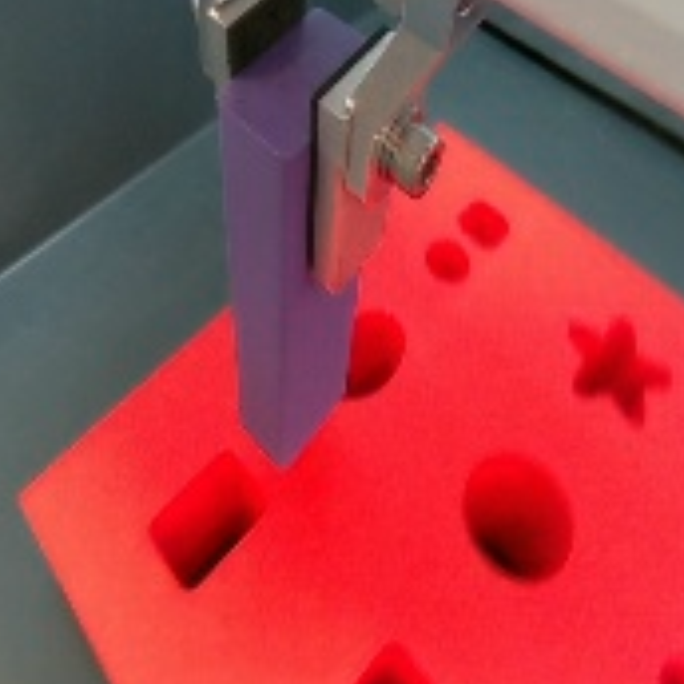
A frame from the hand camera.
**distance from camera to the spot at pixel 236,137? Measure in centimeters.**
approx. 12.7 centimeters

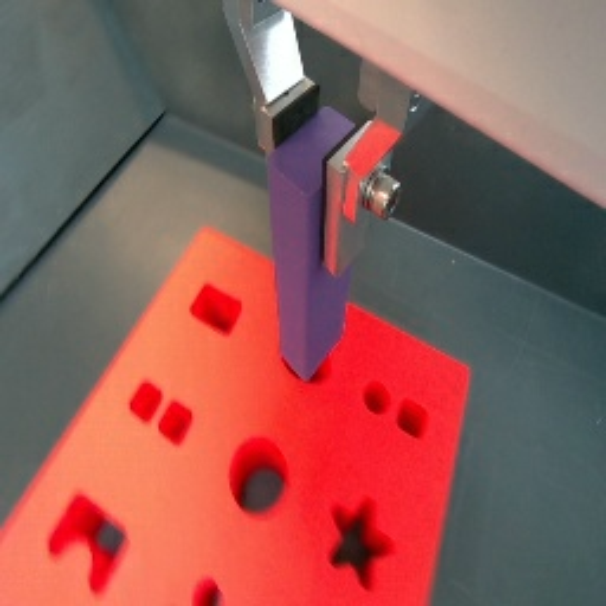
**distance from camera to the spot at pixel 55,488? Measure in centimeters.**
approx. 22.3 centimeters

